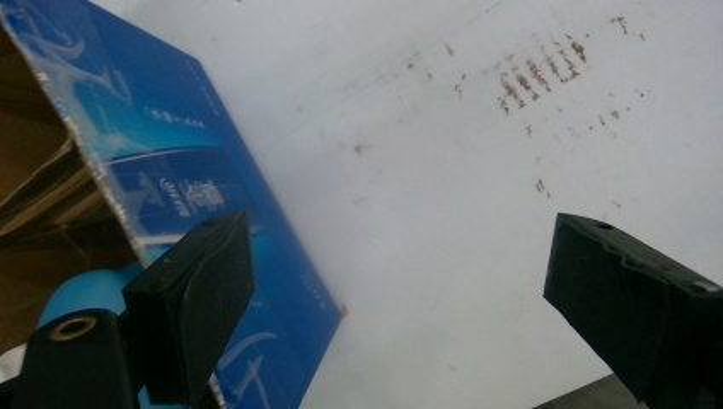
What depth does the camera see the spot at pixel x=710, y=224 at?
Its depth is about 27.7cm.
Tell me if the spot at pixel x=202, y=326 is beyond 5cm from the camera.
yes
distance camera the spot at pixel x=541, y=43
The depth is 27.7cm.
